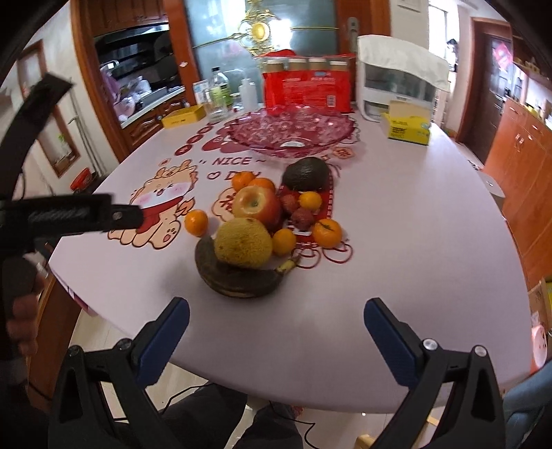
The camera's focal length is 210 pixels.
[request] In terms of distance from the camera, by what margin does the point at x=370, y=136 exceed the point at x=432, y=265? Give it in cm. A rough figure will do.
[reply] That's about 24 centimeters.
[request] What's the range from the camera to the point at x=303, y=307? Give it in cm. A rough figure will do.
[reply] Its depth is about 23 centimeters.
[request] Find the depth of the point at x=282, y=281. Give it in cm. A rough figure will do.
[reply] It's about 26 centimeters away.
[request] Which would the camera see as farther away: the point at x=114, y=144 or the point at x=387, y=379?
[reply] I'd go with the point at x=114, y=144.
